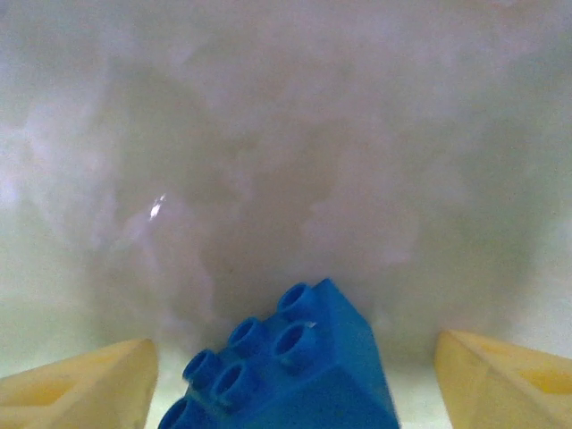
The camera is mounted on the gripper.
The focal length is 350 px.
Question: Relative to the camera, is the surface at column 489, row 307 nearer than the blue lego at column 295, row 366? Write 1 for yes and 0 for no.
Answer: 0

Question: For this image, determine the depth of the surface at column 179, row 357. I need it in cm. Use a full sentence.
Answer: The z-distance from the camera to the surface at column 179, row 357 is 9.9 cm.

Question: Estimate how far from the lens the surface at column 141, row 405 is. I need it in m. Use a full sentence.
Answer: Relative to the camera, the surface at column 141, row 405 sits at a depth of 0.086 m.

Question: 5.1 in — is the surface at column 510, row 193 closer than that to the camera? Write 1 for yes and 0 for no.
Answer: 1

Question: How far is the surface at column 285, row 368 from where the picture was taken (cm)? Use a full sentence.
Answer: The surface at column 285, row 368 lies at roughly 6.8 cm from the camera.

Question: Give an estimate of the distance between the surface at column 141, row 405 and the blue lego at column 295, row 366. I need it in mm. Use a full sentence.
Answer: Measured point to point, the surface at column 141, row 405 and the blue lego at column 295, row 366 are 46 mm apart.

